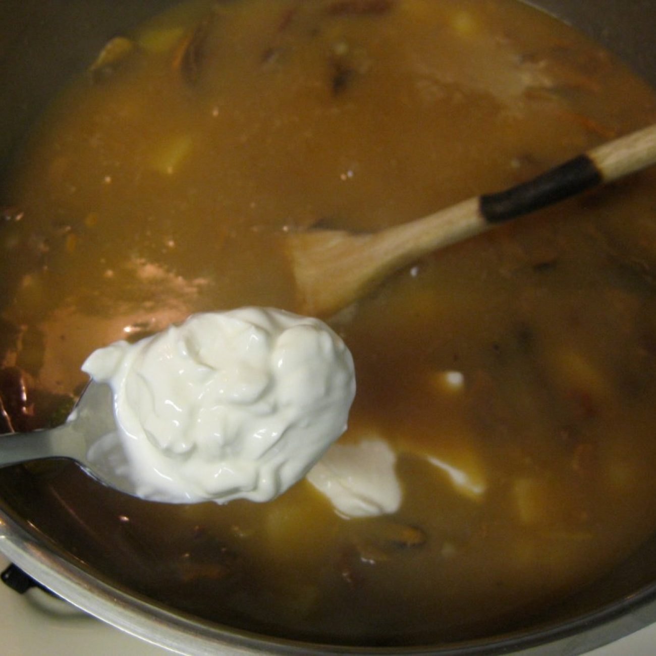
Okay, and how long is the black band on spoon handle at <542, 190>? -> About 4.2 cm.
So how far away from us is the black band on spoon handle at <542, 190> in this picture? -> About 34.6 cm.
